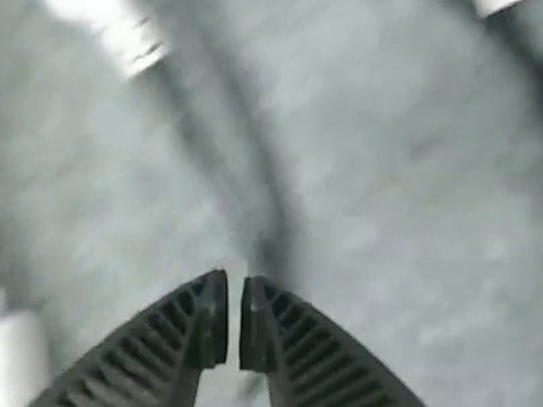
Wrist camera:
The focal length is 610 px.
Input: What's the z-distance of pixel (x=235, y=230) from the camera?
(A) 0.19 m (B) 0.37 m
Output: A
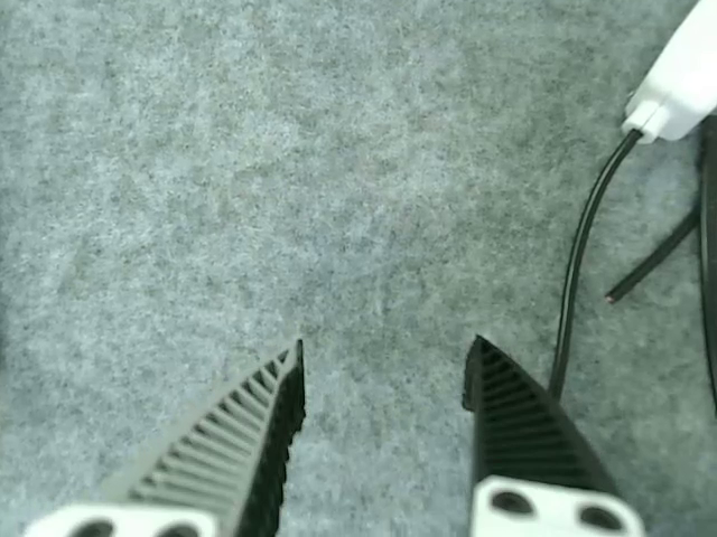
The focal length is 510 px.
Input: What's the z-distance of pixel (x=678, y=281) from the camera?
(A) 0.14 m (B) 0.06 m (C) 0.10 m
Output: A
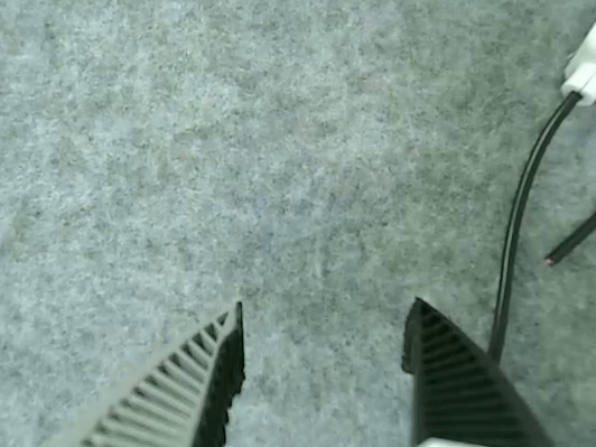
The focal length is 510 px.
Input: What's the z-distance of pixel (x=156, y=231) from the camera?
(A) 0.23 m (B) 0.10 m (C) 0.15 m
Output: C
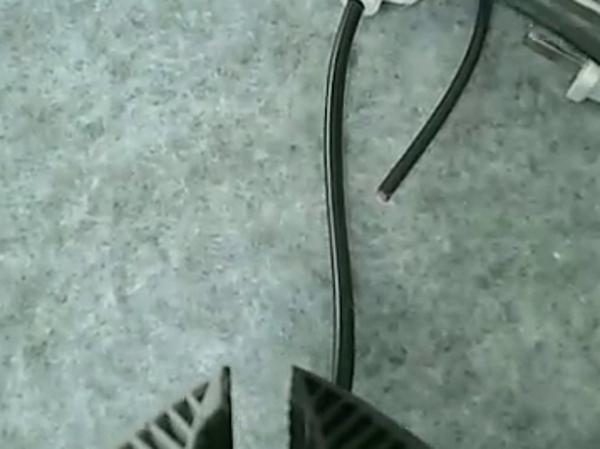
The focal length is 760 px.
Input: What's the z-distance of pixel (x=168, y=9) from the camera?
(A) 0.19 m (B) 0.09 m
Output: A
